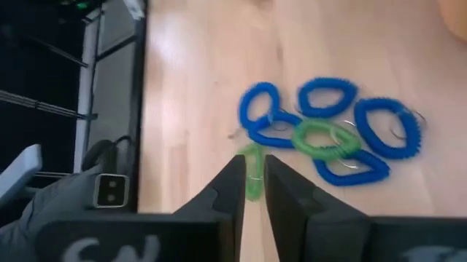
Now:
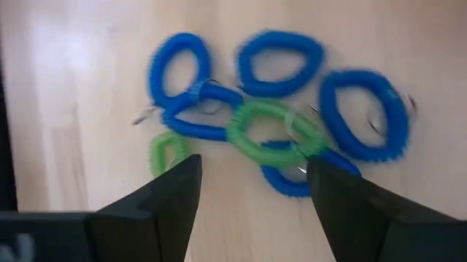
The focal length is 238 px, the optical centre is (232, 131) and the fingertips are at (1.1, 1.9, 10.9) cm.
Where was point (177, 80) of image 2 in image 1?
[257, 111]
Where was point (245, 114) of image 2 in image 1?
[304, 128]
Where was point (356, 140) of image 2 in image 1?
[383, 143]
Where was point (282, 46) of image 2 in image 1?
[328, 86]
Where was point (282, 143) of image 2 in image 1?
[329, 147]
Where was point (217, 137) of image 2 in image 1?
[285, 144]
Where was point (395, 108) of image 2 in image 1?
[408, 121]
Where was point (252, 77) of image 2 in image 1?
[308, 105]
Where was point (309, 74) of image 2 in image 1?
[347, 102]
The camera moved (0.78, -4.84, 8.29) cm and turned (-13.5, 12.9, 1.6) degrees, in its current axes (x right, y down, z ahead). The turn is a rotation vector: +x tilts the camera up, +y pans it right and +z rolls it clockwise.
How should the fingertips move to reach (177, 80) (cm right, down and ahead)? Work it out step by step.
In image 1: (257, 111)
Lens distortion: small
With the camera's turn undone = (257, 111) rotated by (13.5, -12.9, -1.6) degrees = (201, 52)
Disparity in y = 52 - 80 = -28 px
Pixels from centre = 52 - 131 = -79 px
Depth = (focal length * move down - pixels from centre * move ahead) / disparity = (238 * (-4.84) - (-79) * 8.29) / (-28) = (-1151.92 - (-654.91)) / (-28) = -497.01 / (-28) = 17.8 cm
Right of the camera = (x - centre x) * depth / focal length = (177 - 232) * 17.8 / 238 = -4.1 cm
Down from the camera = (y - centre y) * depth / focal length = (80 - 131) * 17.8 / 238 = -3.8 cm
Offset = (right, down, depth) - fingertips = (-4.1, -3.8, 17.8) - (1.1, 1.9, 10.9) = (-5.2, -5.7, 6.9) cm
Between the fingers? no
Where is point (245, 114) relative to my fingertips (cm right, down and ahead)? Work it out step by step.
In image 1: (304, 128)
Lens distortion: small
With the camera's turn undone = (304, 128) rotated by (13.5, -12.9, -1.6) degrees = (249, 70)
Disparity in y = 70 - 114 = -44 px
Pixels from centre = 70 - 131 = -61 px
Depth = (focal length * move down - pixels from centre * move ahead) / disparity = (238 * (-4.84) - (-61) * 8.29) / (-44) = (-1151.92 - (-505.69)) / (-44) = -646.23 / (-44) = 14.7 cm
Right of the camera = (x - centre x) * depth / focal length = (245 - 232) * 14.7 / 238 = 0.8 cm
Down from the camera = (y - centre y) * depth / focal length = (114 - 131) * 14.7 / 238 = -1.0 cm
Offset = (right, down, depth) - fingertips = (0.8, -1.0, 14.7) - (1.1, 1.9, 10.9) = (-0.3, -2.9, 3.8) cm
Between the fingers? no
